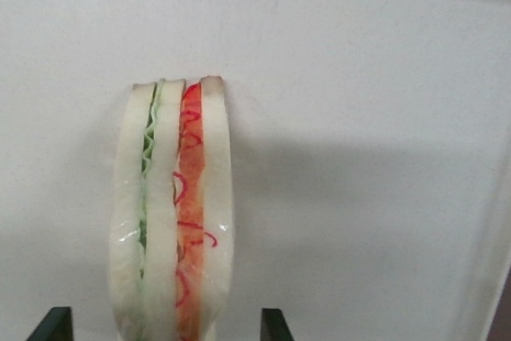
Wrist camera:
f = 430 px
| the tray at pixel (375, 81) vert. offset from the tool axis, wrist cam | Up by 9.5 centimetres |
| vertical aim offset for the sandwich, gripper frame | Up by 3.0 centimetres |
| the tray forward distance from tips along the gripper's axis | 6.8 centimetres |
| the tray sideways distance from gripper | Right by 10.1 centimetres |
